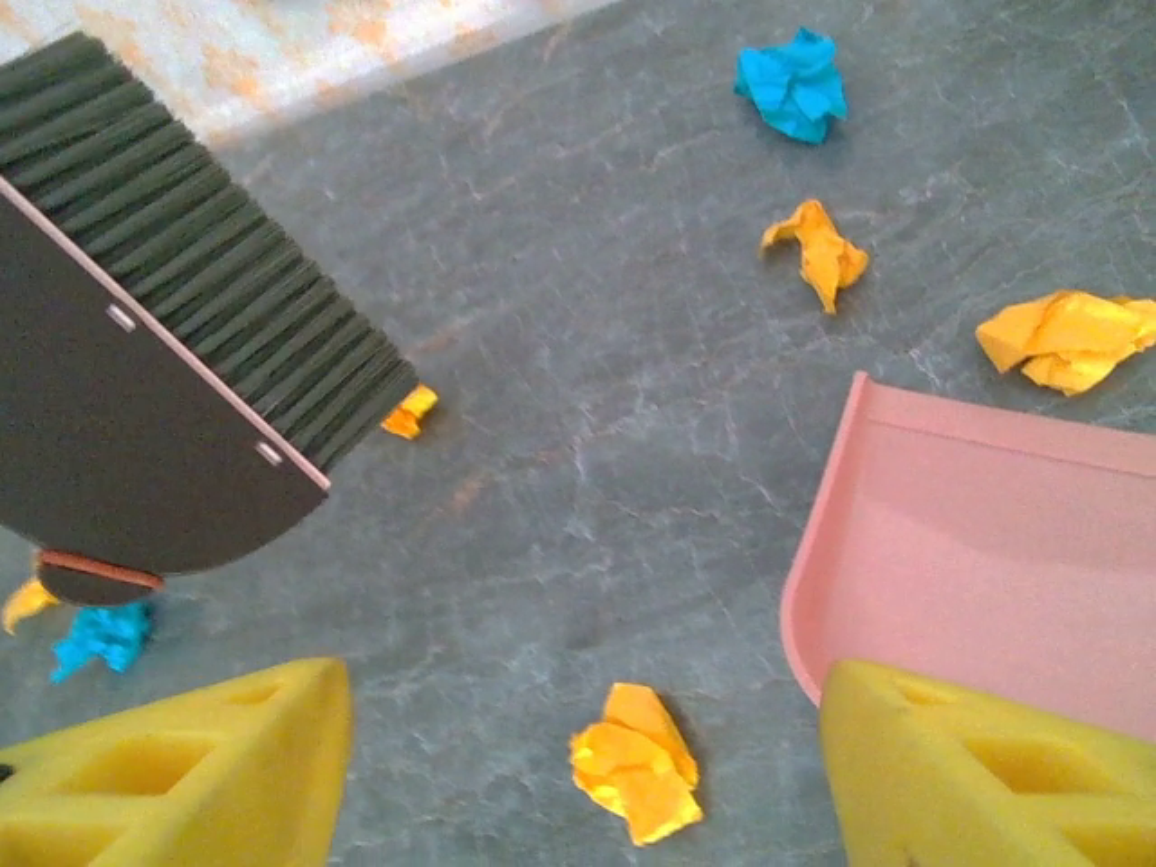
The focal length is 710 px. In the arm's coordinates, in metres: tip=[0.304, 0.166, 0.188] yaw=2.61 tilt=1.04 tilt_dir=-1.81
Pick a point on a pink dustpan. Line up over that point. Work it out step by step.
Pink dustpan: pixel (978, 551)
Going straight down, the gripper lands at: (821, 768)
Offset right in the picture ≈ 0.062 m
Offset up in the picture ≈ 0.063 m
Picture right, in the arm's axes = (cos(yaw), sin(yaw)) = (cos(2.61), sin(2.61)) = (-0.862, 0.507)
Picture up, in the arm's axes = (-sin(yaw), cos(yaw)) = (-0.507, -0.862)
Move = offset right * picture right + offset up * picture up = 0.062 * (-0.862, 0.507) + 0.063 * (-0.507, -0.862) = (-0.085, -0.023) m
Target = tip + move = (0.304, 0.166) + (-0.085, -0.023) = (0.219, 0.143) m
Length of the move = sqrt((-0.085)^2 + (-0.023)^2) = 0.088 m
Lined up before the move (within 0.02 m)? 0.088 >= 0.02, so no
